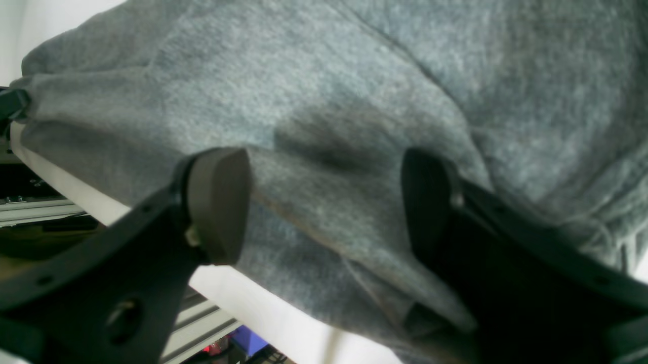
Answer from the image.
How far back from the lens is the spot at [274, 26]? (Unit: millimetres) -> 124 millimetres
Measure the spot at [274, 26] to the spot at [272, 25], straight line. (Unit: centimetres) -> 0.1 centimetres
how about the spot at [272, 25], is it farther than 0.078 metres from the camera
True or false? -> true
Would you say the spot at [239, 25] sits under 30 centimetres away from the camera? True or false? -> true
